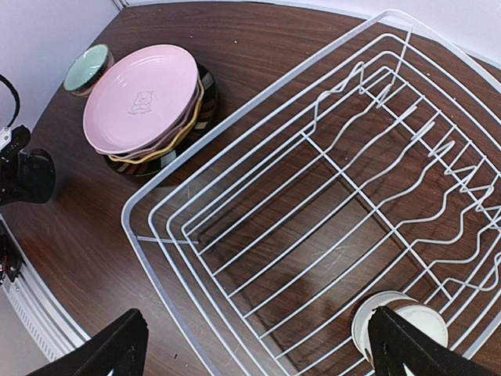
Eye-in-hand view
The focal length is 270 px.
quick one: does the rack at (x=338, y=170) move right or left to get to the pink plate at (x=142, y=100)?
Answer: left
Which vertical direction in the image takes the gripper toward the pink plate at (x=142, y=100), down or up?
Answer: up
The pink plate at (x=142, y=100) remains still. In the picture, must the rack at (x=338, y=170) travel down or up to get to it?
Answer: up
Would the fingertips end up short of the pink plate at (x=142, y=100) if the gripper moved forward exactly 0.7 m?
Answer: no
